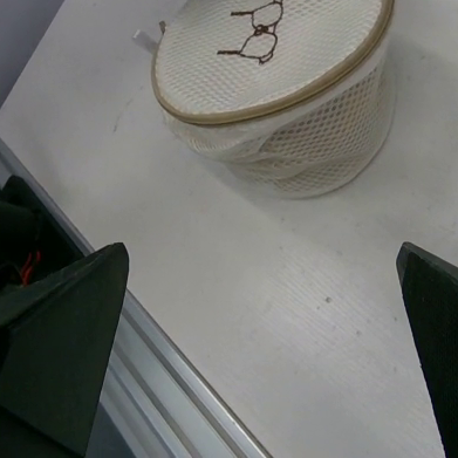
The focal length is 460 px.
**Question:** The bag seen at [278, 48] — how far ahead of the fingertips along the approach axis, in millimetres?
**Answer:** 156 millimetres.

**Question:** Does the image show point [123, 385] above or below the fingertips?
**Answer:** In the image, point [123, 385] is below the fingertips.

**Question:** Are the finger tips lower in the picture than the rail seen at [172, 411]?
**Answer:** No.

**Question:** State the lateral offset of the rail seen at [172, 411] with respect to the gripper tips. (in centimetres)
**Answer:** 7.4 centimetres left or so.

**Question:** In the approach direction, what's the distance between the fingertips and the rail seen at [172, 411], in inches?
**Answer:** 0.6 inches more.

